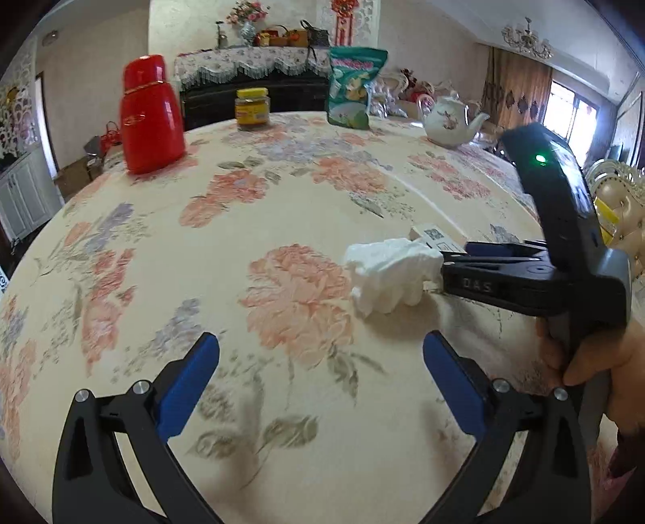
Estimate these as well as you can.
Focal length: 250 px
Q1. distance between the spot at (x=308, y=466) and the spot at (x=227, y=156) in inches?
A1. approx. 18.2 in

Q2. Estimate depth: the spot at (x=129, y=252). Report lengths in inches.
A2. approx. 8.3 in

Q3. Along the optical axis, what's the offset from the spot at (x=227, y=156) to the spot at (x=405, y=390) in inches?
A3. approx. -10.5 in

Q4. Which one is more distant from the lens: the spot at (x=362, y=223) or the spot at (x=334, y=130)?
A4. the spot at (x=334, y=130)

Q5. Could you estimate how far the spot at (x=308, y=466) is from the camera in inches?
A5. approx. 4.0 in

